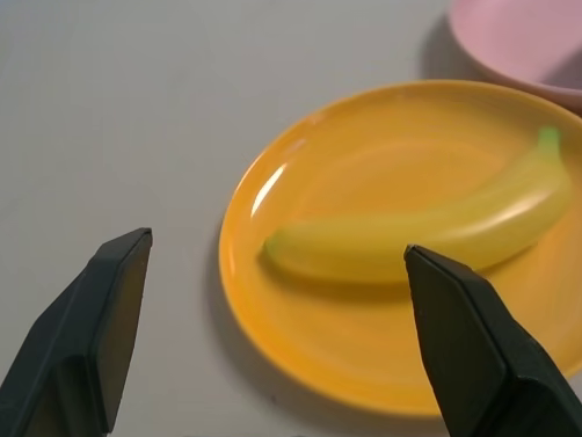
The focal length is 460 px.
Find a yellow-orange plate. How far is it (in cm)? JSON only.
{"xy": [405, 146], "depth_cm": 26.1}
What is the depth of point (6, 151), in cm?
46.1
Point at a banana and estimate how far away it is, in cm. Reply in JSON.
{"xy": [479, 230], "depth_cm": 20.3}
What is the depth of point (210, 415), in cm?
22.1
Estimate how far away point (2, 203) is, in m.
0.414
